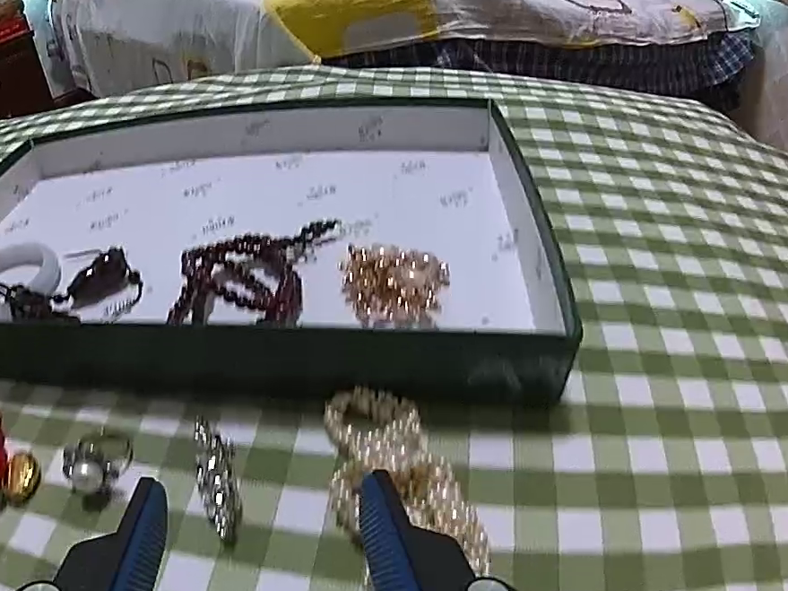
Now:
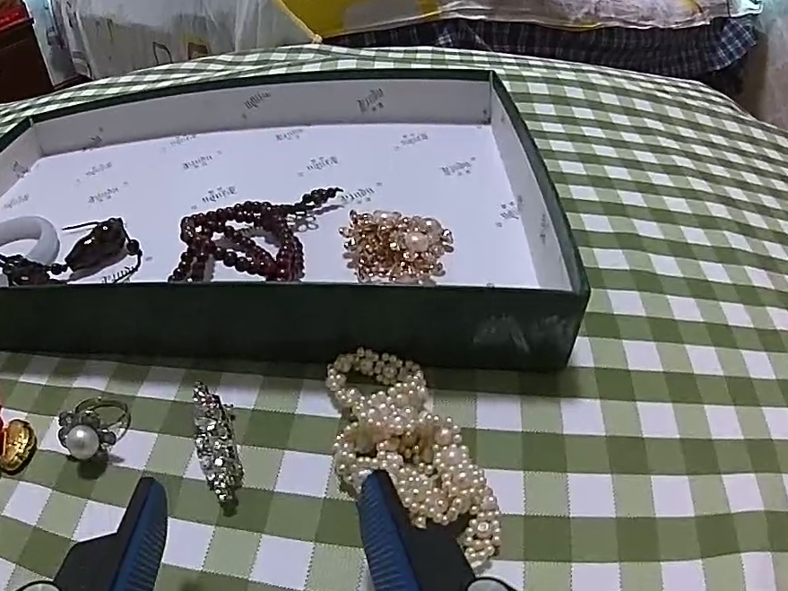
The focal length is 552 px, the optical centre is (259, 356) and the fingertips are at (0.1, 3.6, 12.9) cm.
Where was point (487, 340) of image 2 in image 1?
[480, 380]
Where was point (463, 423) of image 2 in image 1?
[457, 461]
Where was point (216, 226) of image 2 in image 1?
[216, 259]
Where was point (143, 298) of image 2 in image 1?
[145, 333]
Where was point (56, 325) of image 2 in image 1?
[57, 358]
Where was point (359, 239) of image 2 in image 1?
[357, 275]
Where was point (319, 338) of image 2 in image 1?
[317, 375]
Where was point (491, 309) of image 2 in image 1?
[485, 351]
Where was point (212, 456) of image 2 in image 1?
[212, 492]
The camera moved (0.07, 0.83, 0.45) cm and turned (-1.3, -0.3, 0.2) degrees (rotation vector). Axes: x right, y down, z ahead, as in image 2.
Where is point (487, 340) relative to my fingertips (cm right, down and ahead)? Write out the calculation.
Same point in image 1: (480, 380)
Lens distortion: small
Corrected for the turn = (480, 380) rotated by (1.3, 0.3, -0.2) degrees = (483, 367)
Parallax in y = 367 - 340 = 27 px
Pixels from centre = 367 - 356 = 11 px
Depth = (focal length · move down - pixels from centre · move ahead) / parallax = (552 · 0.83 - 11 · 0.45) / 27 = (458.16 - 4.95) / 27 = 453.21 / 27 = 16.8 cm
Right of the camera ≈ 7.4 cm
Down from the camera ≈ -0.5 cm
From the fingertips = (right, down, depth) - fingertips = (7.4, -0.5, 16.8) - (0.1, 3.6, 12.9) = (7.3, -4.1, 3.9) cm
Would closing now pinch that exact spot? no
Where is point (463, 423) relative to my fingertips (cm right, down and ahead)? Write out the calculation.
Same point in image 1: (457, 461)
Lens distortion: too large to triangulate
Depth by eye ≈ 16.1 cm
Right of the camera ≈ 6.3 cm
Down from the camera ≈ 2.1 cm
From the fingertips = (right, down, depth) - fingertips = (6.3, 2.1, 16.1) - (0.1, 3.6, 12.9) = (6.2, -1.5, 3.2) cm
Would closing now pinch that exact spot? no
